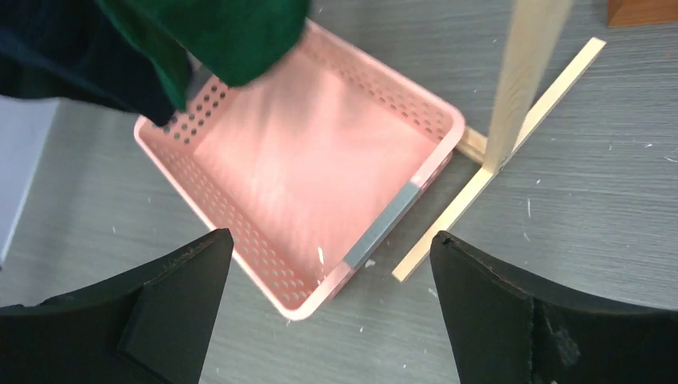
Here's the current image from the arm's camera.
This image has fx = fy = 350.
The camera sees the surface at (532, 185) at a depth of 30.6 cm.
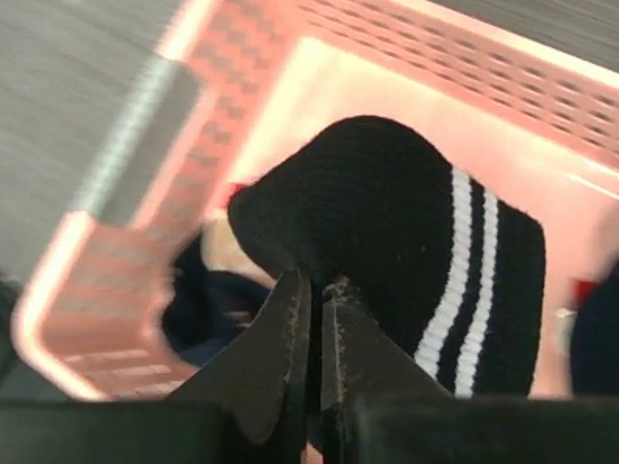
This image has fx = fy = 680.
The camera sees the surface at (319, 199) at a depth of 15.5 cm.
